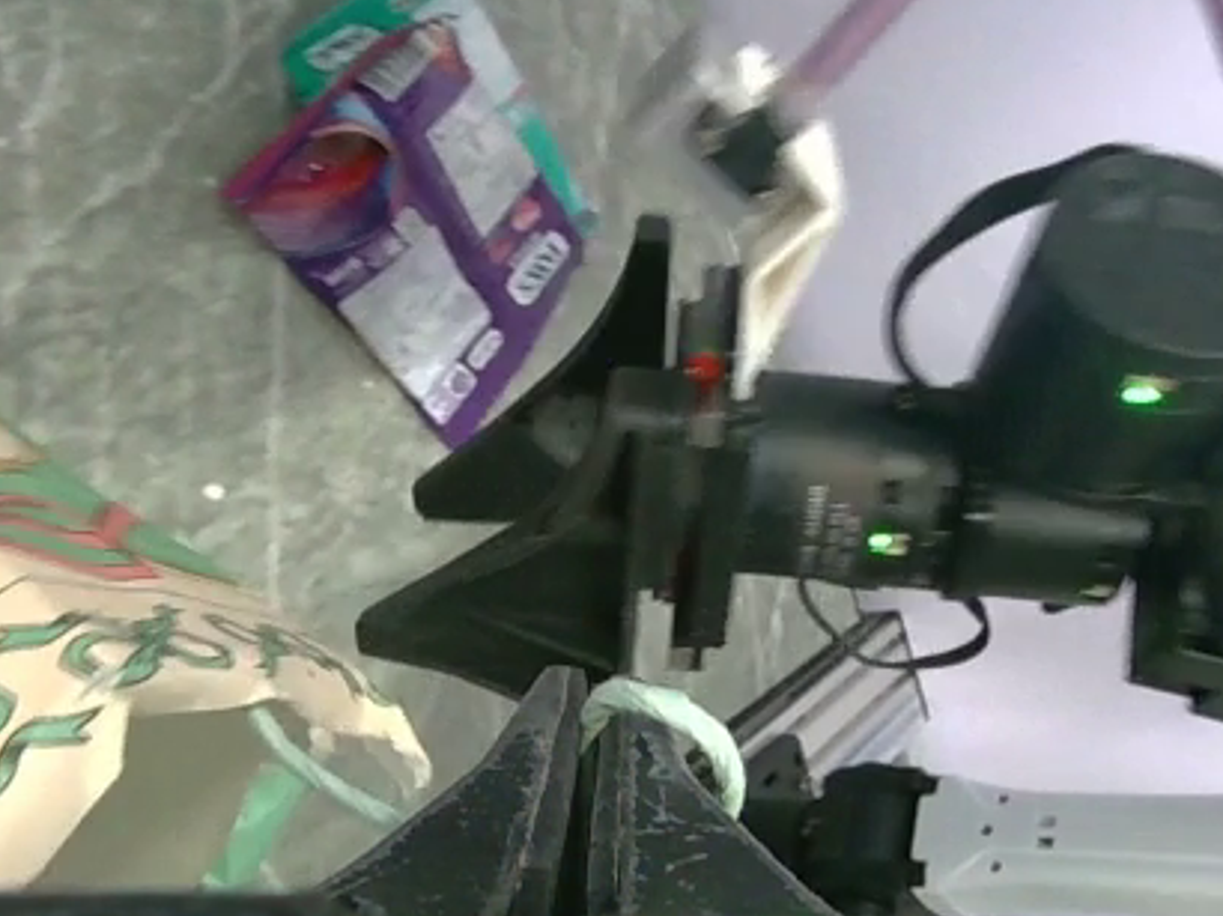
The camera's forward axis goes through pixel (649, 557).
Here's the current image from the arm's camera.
Q1. xyz of the purple snack packet relative to the camera, in metres, axes x right, y down, z forward.
A1. (-0.108, -0.155, 0.511)

